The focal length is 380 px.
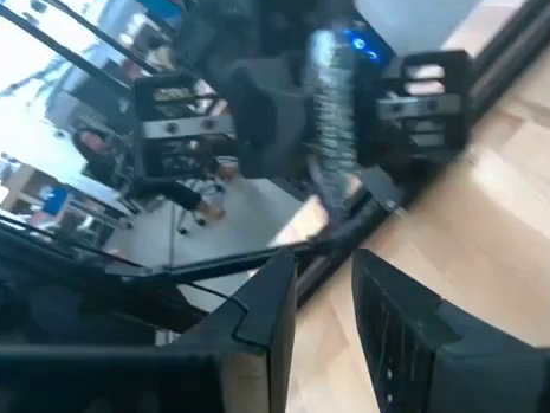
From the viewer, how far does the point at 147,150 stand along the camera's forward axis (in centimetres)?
21.0

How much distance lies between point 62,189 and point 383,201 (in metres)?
4.433

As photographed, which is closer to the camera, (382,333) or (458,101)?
(382,333)

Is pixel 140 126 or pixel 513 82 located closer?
pixel 140 126

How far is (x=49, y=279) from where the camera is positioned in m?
0.464

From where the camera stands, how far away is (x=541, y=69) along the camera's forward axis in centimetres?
43.6

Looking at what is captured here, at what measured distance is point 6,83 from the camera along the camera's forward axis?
374.2cm

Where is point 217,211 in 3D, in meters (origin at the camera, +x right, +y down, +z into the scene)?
(-0.477, 0.038, 3.217)

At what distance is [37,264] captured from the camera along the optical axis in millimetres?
453

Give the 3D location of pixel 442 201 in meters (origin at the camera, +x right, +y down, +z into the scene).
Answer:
(0.205, -0.006, 0.457)

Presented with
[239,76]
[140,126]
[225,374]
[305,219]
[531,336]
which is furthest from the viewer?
[305,219]

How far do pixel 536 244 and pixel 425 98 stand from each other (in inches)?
9.30

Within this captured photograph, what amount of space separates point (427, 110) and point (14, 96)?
4.602 m

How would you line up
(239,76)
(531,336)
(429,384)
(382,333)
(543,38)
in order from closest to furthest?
(429,384) → (382,333) → (239,76) → (531,336) → (543,38)

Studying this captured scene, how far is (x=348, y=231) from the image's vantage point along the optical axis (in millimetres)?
530

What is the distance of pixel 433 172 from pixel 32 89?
4392 millimetres

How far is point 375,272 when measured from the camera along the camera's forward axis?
89 mm

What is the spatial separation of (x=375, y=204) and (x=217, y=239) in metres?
2.556

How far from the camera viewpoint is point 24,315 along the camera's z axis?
17.78 inches

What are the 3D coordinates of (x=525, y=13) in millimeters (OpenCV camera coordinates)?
(318, -245, 466)

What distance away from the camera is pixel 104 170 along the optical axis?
12.114 feet

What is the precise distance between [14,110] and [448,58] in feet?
15.227

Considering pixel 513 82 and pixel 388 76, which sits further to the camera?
pixel 513 82
